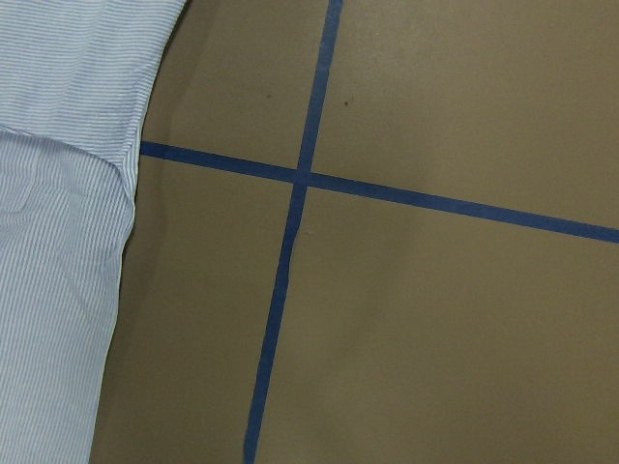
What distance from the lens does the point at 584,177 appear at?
32.3 cm

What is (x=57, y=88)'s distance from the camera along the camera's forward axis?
301mm

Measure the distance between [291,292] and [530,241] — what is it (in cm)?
17.5

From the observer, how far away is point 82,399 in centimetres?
30.6

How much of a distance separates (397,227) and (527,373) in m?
0.141

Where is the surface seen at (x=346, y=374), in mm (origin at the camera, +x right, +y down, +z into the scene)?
(25, 102, 316)

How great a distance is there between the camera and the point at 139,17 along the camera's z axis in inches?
11.75

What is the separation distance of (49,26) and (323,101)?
0.634 ft

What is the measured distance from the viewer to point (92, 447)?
1.015 feet

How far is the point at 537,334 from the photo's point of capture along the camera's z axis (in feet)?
1.055

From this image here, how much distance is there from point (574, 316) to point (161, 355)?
0.970 ft

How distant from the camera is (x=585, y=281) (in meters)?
0.323

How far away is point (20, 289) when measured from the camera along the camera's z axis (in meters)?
0.303

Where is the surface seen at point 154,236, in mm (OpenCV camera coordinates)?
(-109, 4, 311)

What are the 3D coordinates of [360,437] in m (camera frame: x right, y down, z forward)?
(0.035, 0.147, 0.316)

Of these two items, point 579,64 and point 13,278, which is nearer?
point 13,278

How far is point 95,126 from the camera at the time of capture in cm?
29.9

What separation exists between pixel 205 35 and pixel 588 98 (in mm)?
278

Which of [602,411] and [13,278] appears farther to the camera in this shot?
[602,411]

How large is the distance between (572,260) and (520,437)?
133 millimetres
